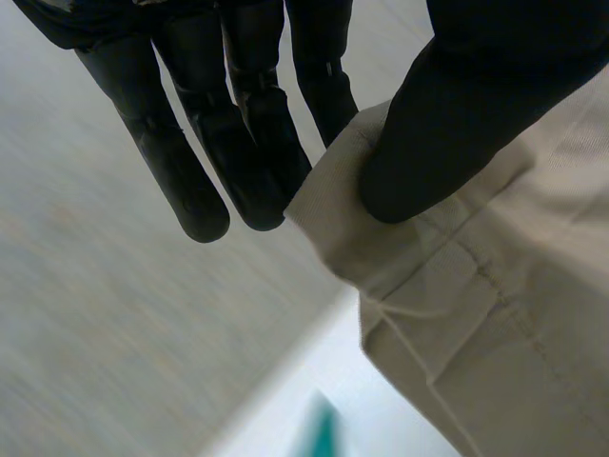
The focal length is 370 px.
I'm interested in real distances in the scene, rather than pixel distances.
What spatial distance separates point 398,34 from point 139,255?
1.969ft

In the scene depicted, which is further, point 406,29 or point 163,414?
point 406,29

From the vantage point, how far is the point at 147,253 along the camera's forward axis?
0.567 metres

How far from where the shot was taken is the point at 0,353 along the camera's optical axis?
20.17 inches

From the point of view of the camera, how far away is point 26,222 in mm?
523

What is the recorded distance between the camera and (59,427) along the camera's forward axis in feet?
1.740

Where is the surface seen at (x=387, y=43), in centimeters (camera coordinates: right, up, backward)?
(15.2, 34.9, -68.7)

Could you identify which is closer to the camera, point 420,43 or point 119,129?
point 119,129

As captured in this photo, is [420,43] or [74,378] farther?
[420,43]

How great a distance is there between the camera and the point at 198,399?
58.3 cm

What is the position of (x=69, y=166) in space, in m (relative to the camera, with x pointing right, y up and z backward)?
(-0.343, 0.096, -0.540)

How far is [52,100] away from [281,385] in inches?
21.00

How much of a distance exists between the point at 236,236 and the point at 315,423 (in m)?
0.308

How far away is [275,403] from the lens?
0.521m

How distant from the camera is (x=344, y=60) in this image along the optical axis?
66.3 cm

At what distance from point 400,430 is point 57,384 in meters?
0.490

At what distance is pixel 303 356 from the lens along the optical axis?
0.572 metres

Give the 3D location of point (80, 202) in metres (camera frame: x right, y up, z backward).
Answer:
(-0.329, 0.043, -0.543)

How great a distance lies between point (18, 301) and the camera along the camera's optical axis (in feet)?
1.703

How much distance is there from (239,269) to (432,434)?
39.2 centimetres

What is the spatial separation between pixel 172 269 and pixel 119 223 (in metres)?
0.105
